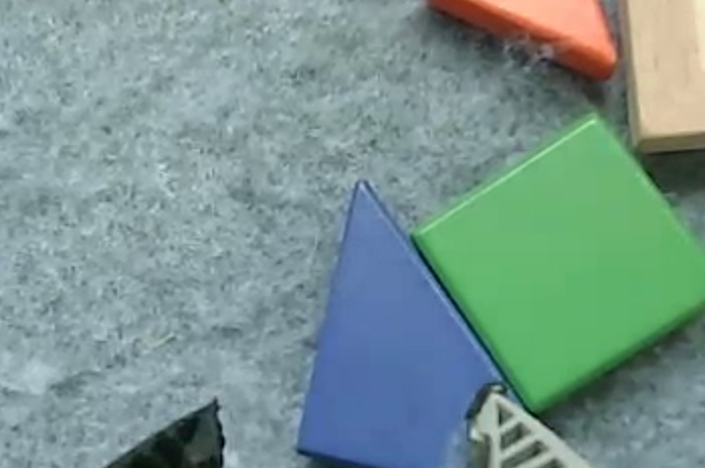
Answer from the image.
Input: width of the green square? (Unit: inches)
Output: Roughly 1.3 inches.
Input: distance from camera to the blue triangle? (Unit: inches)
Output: Roughly 5.7 inches.
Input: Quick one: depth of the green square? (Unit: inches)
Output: Roughly 5.5 inches.
